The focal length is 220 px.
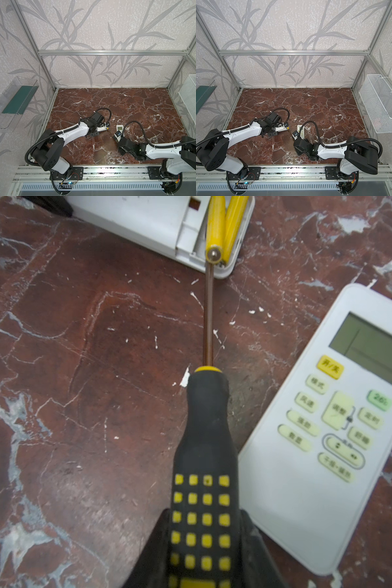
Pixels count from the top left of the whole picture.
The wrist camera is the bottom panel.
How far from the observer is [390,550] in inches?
4.01

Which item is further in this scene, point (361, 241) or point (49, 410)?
point (361, 241)

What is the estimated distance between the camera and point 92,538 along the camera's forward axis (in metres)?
0.110

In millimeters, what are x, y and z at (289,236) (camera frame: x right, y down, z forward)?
(66, -102, 154)

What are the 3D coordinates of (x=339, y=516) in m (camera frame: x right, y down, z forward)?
(0.061, 0.049, 0.091)

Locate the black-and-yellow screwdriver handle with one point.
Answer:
(206,467)

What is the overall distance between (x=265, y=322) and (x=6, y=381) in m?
0.160

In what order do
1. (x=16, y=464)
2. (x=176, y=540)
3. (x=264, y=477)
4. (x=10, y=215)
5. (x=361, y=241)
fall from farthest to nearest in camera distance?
(x=10, y=215)
(x=361, y=241)
(x=16, y=464)
(x=264, y=477)
(x=176, y=540)

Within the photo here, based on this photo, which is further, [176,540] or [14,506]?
[14,506]

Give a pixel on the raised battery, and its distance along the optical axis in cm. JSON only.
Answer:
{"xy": [216, 226], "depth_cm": 12.3}

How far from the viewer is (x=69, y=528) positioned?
112mm

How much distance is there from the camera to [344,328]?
11.7cm

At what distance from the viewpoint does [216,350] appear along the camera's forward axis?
0.134m

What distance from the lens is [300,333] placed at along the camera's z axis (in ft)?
0.441

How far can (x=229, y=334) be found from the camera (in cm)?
13.6

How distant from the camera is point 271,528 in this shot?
93 millimetres

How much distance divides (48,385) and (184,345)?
0.274 ft

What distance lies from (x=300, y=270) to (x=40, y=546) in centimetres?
21.1

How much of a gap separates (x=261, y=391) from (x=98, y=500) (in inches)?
4.04
